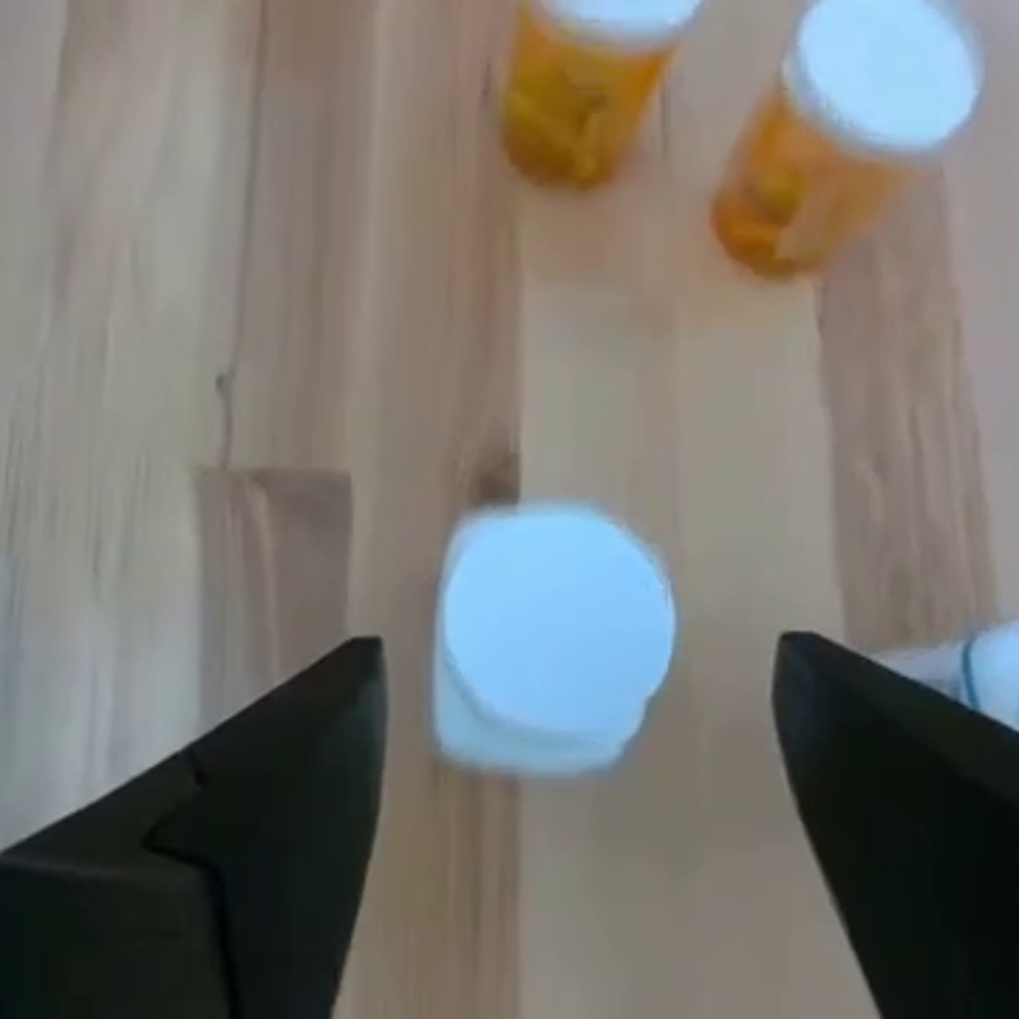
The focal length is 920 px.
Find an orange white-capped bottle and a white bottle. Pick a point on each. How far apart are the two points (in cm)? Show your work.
Orange white-capped bottle: at (867, 103), depth ≈ 20.7 cm
White bottle: at (553, 598), depth ≈ 15.0 cm
Offset in the image plane ≈ 13.1 cm
Depth offset = 20.7 − 15.0 = 5.7 cm
Total distance = √(offset in the image plane² + depth offset²) = √(13.1² + 5.7²) = 14.3 cm
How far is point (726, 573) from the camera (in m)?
0.251
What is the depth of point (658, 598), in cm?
15.5
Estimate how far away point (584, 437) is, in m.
0.254
